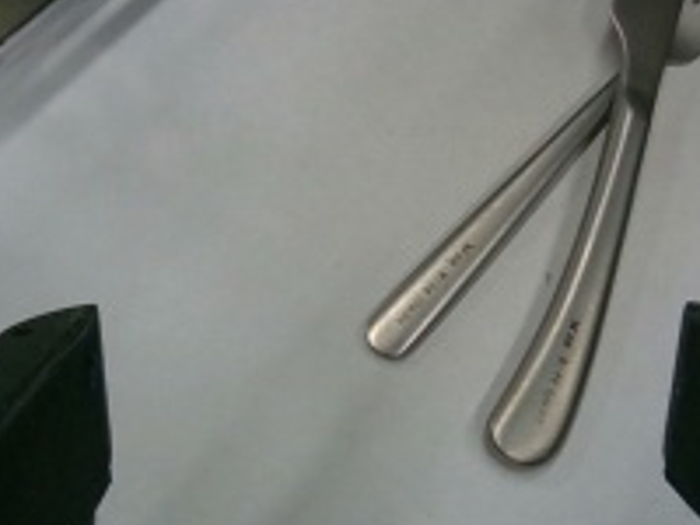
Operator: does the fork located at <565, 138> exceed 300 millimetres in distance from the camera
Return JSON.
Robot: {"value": false}
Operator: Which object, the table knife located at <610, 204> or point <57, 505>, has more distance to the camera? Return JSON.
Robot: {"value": "table knife located at <610, 204>"}
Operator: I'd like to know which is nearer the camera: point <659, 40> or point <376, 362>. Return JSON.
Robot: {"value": "point <376, 362>"}
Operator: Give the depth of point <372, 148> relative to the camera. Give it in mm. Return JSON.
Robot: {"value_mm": 216}
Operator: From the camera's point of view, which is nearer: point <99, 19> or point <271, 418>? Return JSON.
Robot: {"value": "point <271, 418>"}
